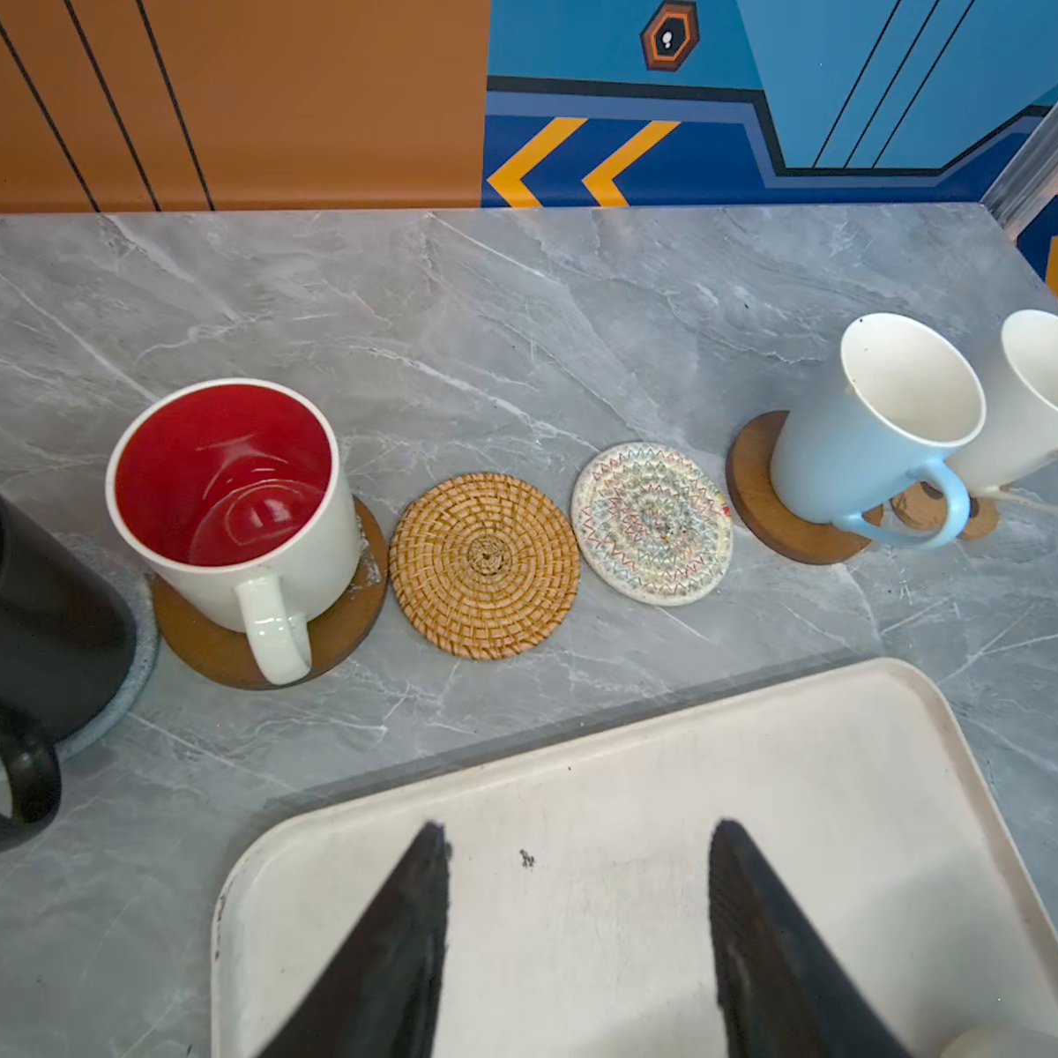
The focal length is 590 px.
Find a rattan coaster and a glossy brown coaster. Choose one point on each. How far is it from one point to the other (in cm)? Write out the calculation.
Rattan coaster: at (482, 541), depth: about 34.2 cm
Glossy brown coaster: at (212, 648), depth: about 28.3 cm
Difference across the image: about 12.7 cm
Depth difference = 34.2 - 28.3 = 5.9 cm
Straight-line distance = sqrt(difference across the image^2 + depth difference^2) = sqrt(12.7^2 + 5.9^2) = 14.0 cm
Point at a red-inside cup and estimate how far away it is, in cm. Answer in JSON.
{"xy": [224, 468], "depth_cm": 28.0}
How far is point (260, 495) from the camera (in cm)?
29.6
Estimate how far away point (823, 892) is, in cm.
29.8
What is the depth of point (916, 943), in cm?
29.6
